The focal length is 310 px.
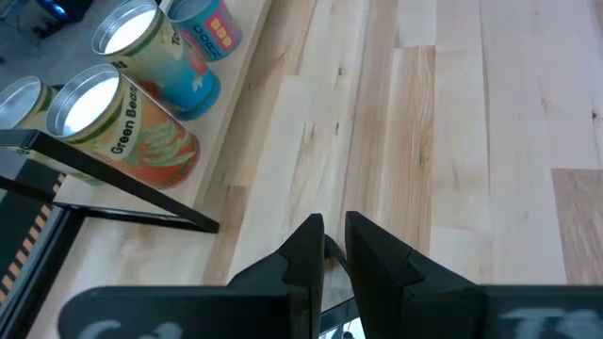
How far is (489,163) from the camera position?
260 mm

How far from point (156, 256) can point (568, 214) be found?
37.3cm

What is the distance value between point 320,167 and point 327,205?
43mm

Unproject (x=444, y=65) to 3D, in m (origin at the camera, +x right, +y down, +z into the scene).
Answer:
(0.146, -0.112, 0.317)

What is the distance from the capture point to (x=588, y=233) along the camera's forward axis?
0.218m

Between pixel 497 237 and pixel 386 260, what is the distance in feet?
0.699

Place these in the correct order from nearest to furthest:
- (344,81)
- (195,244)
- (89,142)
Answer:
1. (89,142)
2. (195,244)
3. (344,81)

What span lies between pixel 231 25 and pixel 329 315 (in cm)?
31.7

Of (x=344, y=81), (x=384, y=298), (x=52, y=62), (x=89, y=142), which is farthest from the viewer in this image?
(x=52, y=62)

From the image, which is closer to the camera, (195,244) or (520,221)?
(520,221)

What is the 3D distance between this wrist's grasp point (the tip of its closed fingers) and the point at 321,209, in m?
0.182

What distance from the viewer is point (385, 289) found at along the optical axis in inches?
2.62

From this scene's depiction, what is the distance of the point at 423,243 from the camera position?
9.83 inches

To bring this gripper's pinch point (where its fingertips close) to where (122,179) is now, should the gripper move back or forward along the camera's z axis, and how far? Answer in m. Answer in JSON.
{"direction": "forward", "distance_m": 0.100}

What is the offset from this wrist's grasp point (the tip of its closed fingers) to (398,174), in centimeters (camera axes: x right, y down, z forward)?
(7.6, -1.7, 17.2)

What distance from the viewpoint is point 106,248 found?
13.78 inches

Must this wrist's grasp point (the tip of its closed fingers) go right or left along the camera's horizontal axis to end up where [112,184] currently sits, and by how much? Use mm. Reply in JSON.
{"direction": "left", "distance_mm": 139}

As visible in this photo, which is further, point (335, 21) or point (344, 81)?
point (335, 21)

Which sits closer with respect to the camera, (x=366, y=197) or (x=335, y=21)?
(x=366, y=197)

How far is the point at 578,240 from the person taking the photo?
0.714 feet

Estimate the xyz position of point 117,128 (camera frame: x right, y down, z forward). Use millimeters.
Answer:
(-140, -33, 226)

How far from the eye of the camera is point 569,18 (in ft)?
0.973

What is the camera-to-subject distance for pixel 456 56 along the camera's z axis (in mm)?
318

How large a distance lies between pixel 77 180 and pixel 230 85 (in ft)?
0.684

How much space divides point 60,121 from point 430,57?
1.136 ft

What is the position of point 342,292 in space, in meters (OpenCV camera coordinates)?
(0.031, 0.098, 0.249)

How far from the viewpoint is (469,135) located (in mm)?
277
